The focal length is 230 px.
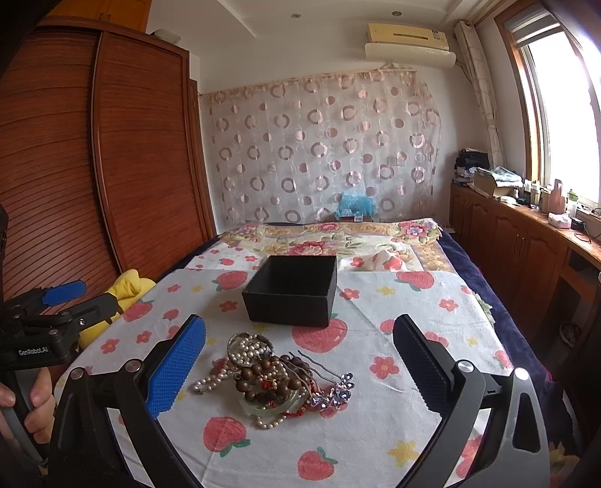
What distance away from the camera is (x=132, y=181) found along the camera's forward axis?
83.4 cm

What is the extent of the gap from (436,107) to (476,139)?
523 millimetres

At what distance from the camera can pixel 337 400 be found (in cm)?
20.3

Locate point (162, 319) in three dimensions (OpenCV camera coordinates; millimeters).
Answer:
(-259, 125, 368)

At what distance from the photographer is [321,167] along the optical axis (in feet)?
6.78

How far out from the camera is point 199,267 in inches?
40.51

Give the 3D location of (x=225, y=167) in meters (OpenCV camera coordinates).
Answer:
(-0.774, -0.890, 2.211)

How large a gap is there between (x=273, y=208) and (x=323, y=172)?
62.7 cm

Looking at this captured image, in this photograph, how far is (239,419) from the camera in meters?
0.20

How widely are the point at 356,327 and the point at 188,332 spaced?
27.1 centimetres

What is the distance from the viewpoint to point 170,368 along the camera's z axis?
72 mm

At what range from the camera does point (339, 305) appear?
0.37 metres

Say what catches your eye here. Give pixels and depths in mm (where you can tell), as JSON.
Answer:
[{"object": "wooden cabinet", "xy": [525, 244]}, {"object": "open black box", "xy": [293, 297], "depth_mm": 312}, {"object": "purple flower hairpin", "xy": [334, 390], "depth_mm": 209}, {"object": "folded flowered quilt", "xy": [331, 240], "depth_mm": 1372}]

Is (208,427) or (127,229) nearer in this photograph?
(208,427)

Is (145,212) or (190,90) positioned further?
(190,90)

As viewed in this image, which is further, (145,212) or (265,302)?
(145,212)

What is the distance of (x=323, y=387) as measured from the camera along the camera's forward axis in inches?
9.11

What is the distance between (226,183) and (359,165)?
1.36 m
